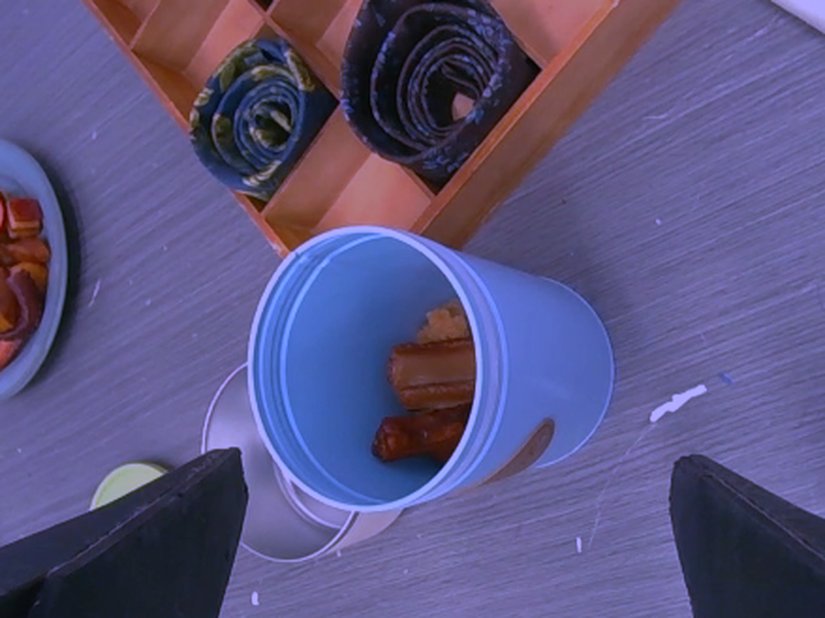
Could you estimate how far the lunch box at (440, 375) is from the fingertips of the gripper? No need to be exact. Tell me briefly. Looks like 20 centimeters.
